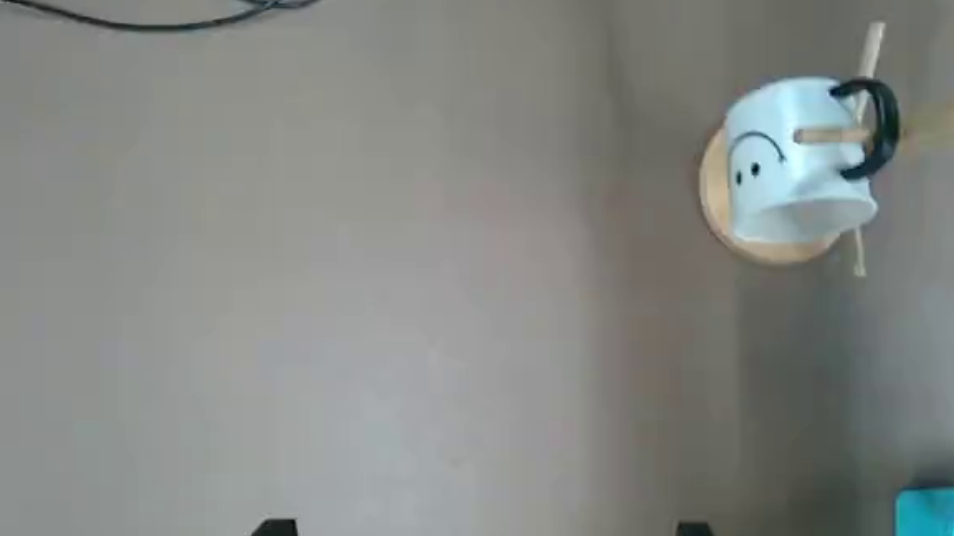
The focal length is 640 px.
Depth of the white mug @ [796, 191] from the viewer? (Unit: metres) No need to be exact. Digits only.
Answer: 0.40
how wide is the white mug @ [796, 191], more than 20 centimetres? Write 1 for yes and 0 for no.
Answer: 0
